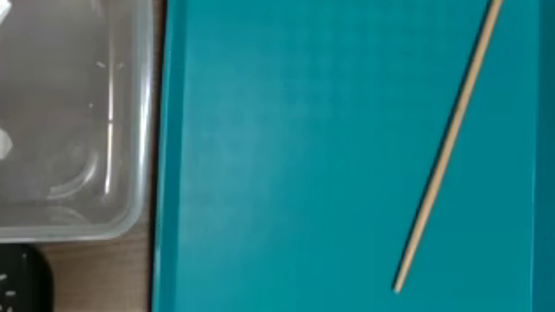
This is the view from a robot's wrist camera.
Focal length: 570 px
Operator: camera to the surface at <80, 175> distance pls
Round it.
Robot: About 36 centimeters
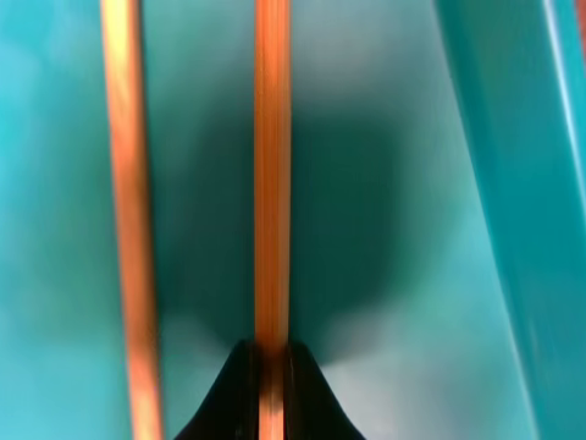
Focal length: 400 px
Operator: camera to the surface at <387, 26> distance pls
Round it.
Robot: About 8 centimeters
